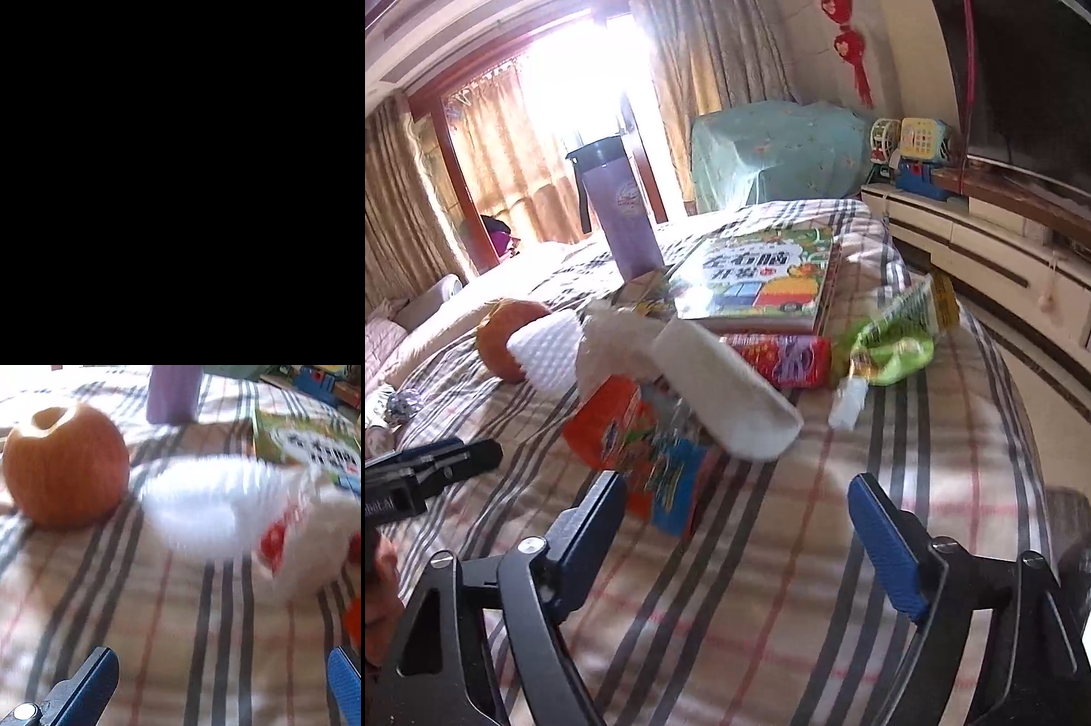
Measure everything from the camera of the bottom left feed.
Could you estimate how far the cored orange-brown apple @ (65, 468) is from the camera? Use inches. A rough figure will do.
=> Roughly 7in.
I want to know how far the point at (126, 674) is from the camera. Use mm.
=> 139mm.
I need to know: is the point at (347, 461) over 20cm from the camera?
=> Yes.
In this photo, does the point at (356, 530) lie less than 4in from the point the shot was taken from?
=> No.
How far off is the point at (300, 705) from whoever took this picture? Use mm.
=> Roughly 134mm from the viewpoint.
